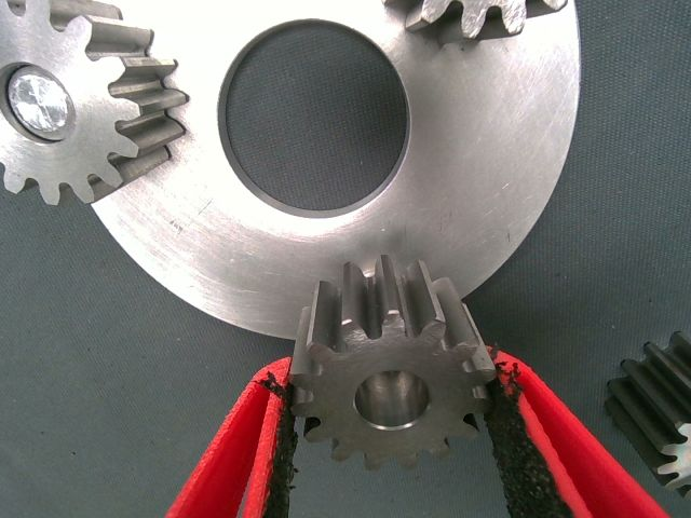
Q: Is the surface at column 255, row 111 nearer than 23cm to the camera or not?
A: yes
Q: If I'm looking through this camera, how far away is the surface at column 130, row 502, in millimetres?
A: approximately 187mm
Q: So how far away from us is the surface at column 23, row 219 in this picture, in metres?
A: approximately 0.129m
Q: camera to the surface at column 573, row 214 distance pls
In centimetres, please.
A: approximately 12.6cm
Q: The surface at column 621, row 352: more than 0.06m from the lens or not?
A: yes
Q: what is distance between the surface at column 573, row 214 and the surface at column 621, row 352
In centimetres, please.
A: approximately 6.2cm
